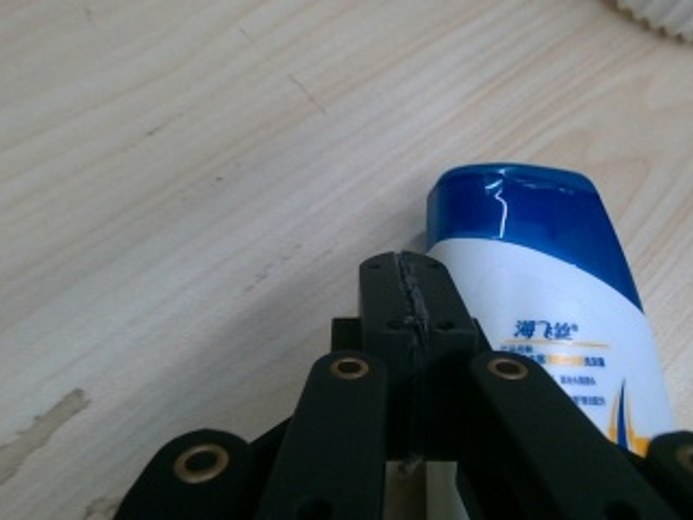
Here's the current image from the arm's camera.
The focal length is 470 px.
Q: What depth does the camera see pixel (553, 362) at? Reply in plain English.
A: From where the picture was taken, pixel (553, 362) is about 10.0 centimetres away.
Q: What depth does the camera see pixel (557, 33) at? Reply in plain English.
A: From where the picture was taken, pixel (557, 33) is about 17.6 centimetres away.
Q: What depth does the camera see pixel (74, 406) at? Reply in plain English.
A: From where the picture was taken, pixel (74, 406) is about 12.1 centimetres away.
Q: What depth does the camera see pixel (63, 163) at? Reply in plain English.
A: From where the picture was taken, pixel (63, 163) is about 14.2 centimetres away.
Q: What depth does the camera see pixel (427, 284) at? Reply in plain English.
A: From where the picture was taken, pixel (427, 284) is about 9.0 centimetres away.
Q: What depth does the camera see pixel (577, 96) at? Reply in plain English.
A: From where the picture was taken, pixel (577, 96) is about 16.7 centimetres away.
